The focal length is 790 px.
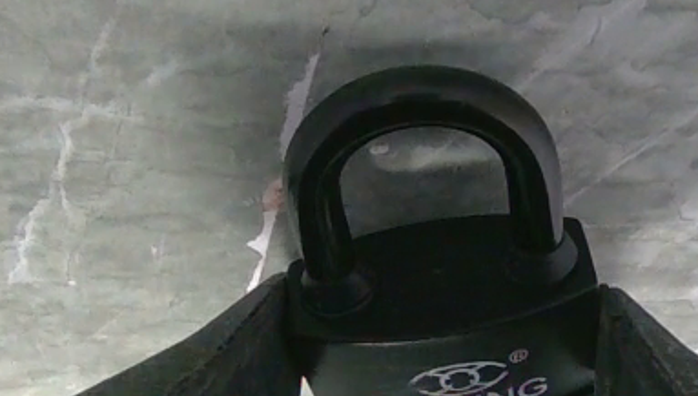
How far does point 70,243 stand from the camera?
151 mm

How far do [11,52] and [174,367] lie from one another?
4.9cm

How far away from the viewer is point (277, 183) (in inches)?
5.47

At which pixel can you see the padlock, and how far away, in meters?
[445, 331], 0.125 meters

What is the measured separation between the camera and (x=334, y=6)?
10.9cm

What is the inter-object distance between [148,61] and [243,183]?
2.9cm

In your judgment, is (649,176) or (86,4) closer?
(86,4)

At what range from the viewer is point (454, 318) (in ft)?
0.413

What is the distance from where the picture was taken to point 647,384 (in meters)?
0.094

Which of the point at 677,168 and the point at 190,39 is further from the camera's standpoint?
the point at 677,168

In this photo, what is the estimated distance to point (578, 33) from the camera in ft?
0.370

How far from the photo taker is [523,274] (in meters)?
0.128

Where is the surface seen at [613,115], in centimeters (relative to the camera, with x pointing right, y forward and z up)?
(4.4, 12.6, 1.4)

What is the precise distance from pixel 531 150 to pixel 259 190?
0.162 ft

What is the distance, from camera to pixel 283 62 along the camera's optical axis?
11.8 centimetres

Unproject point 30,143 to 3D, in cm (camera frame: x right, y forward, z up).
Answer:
(-4.8, 13.0, 0.8)
